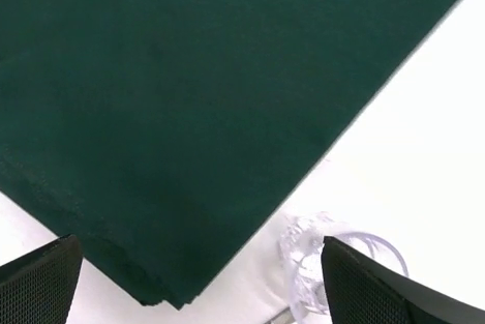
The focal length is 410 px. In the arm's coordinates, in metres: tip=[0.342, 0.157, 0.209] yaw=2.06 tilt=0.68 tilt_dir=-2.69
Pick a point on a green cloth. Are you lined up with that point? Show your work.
Green cloth: pixel (147, 93)
Where the gripper would land if lowered vertically: (202, 174)
Error right in the image ≈ -0.044 m
Error up in the image ≈ 0.063 m
Image right, in the arm's axes = (cos(yaw), sin(yaw)) = (cos(2.06), sin(2.06)) = (-0.470, 0.883)
Image up, in the arm's axes = (-sin(yaw), cos(yaw)) = (-0.883, -0.470)
Move = error right × image right + error up × image up = -0.044 × (-0.470, 0.883) + 0.063 × (-0.883, -0.470) = (-0.035, -0.068) m
Goal = tip + move = (0.342, 0.157) + (-0.035, -0.068) = (0.307, 0.089) m
Length of the move = √((-0.035)² + (-0.068)²) = 0.076 m
Lined up (within 0.02 m)? 0.076 ≥ 0.02, so no
